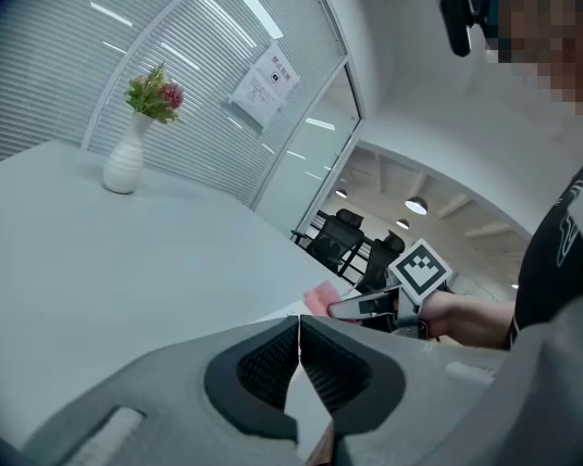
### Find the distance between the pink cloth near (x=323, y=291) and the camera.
~0.28 metres

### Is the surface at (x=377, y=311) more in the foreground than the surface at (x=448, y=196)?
yes

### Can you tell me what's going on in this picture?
A person at a white table holds a gripper with a square black-and-white marker next to something pink, with a vase of flowers on the table and office chairs in the background.

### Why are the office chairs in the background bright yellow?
They're black, not yellow.

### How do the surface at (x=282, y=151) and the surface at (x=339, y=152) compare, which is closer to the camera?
the surface at (x=282, y=151)

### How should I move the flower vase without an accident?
Grip its body gently and keep it upright.

